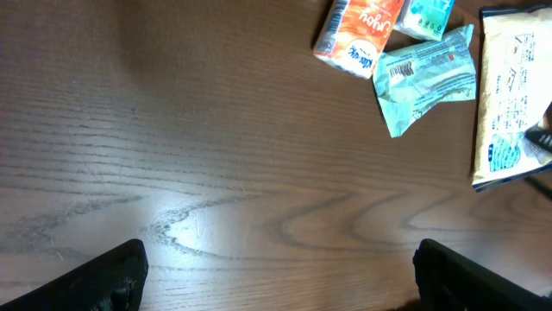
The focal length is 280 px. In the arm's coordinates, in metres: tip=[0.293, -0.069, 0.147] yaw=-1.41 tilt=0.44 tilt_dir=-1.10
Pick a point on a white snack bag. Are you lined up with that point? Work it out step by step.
White snack bag: pixel (516, 85)
Going straight down, the gripper lands at: (199, 140)
Error right in the picture ≈ 0.377 m
Error up in the picture ≈ 0.036 m
Picture right, in the arm's axes = (cos(yaw), sin(yaw)) = (cos(-1.41), sin(-1.41)) = (0.160, -0.987)
Picture up, in the arm's axes = (-sin(yaw), cos(yaw)) = (0.987, 0.160)
Move = error right × picture right + error up × picture up = 0.377 × (0.160, -0.987) + 0.036 × (0.987, 0.160) = (0.096, -0.366) m
Target = tip + move = (0.293, -0.069) + (0.096, -0.366) = (0.389, -0.435) m
Distance to move = √(0.096² + (-0.366)²) = 0.378 m
Lined up (within 0.02 m)? 0.378 ≥ 0.02, so no
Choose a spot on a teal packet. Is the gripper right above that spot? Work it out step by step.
Teal packet: pixel (424, 76)
Going straight down, the gripper lands at: (199, 140)
Error right in the picture ≈ 0.207 m
Error up in the picture ≈ 0.050 m
Picture right, in the arm's axes = (cos(yaw), sin(yaw)) = (cos(-1.41), sin(-1.41)) = (0.160, -0.987)
Picture up, in the arm's axes = (-sin(yaw), cos(yaw)) = (0.987, 0.160)
Move = error right × picture right + error up × picture up = 0.207 × (0.160, -0.987) + 0.050 × (0.987, 0.160) = (0.082, -0.196) m
Target = tip + move = (0.293, -0.069) + (0.082, -0.196) = (0.375, -0.265) m
Distance to move = √(0.082² + (-0.196)²) = 0.212 m
Lined up (within 0.02 m)? 0.212 ≥ 0.02, so no
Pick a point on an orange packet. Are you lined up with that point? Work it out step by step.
Orange packet: pixel (354, 37)
Going straight down, the gripper lands at: (199, 140)
Error right in the picture ≈ 0.120 m
Error up in the picture ≈ 0.081 m
Picture right, in the arm's axes = (cos(yaw), sin(yaw)) = (cos(-1.41), sin(-1.41)) = (0.160, -0.987)
Picture up, in the arm's axes = (-sin(yaw), cos(yaw)) = (0.987, 0.160)
Move = error right × picture right + error up × picture up = 0.120 × (0.160, -0.987) + 0.081 × (0.987, 0.160) = (0.099, -0.105) m
Target = tip + move = (0.293, -0.069) + (0.099, -0.105) = (0.392, -0.174) m
Distance to move = √(0.099² + (-0.105)²) = 0.144 m
Lined up (within 0.02 m)? 0.144 ≥ 0.02, so no
